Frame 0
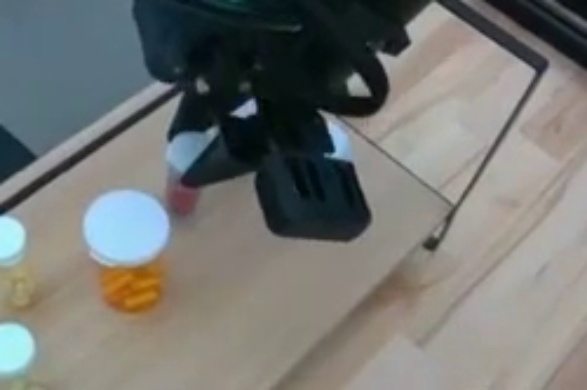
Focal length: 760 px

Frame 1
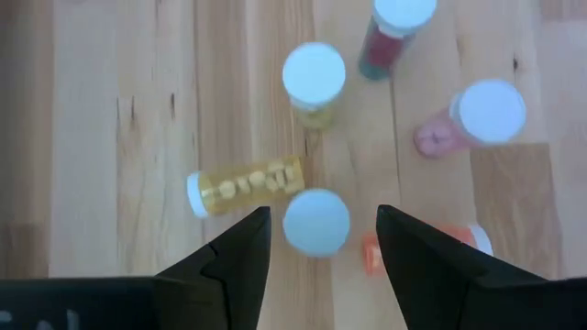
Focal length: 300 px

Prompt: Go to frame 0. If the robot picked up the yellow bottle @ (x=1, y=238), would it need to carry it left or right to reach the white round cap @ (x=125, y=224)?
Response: Right

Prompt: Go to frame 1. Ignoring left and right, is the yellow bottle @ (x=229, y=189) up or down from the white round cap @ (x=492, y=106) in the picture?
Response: Down

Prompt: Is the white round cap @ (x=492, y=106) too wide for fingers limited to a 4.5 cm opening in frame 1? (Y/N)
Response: N

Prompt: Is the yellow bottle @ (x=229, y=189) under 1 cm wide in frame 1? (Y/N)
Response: N

